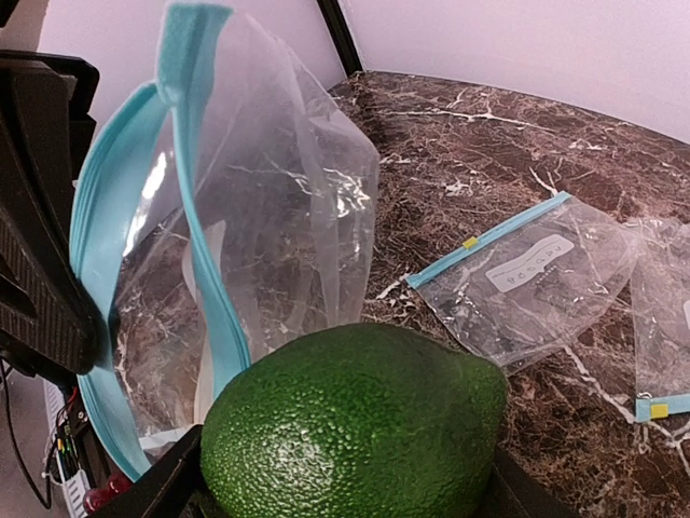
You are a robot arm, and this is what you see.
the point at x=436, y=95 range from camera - 54.7 cm.
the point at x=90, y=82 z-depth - 10.6 cm.
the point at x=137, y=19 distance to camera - 45.2 cm.
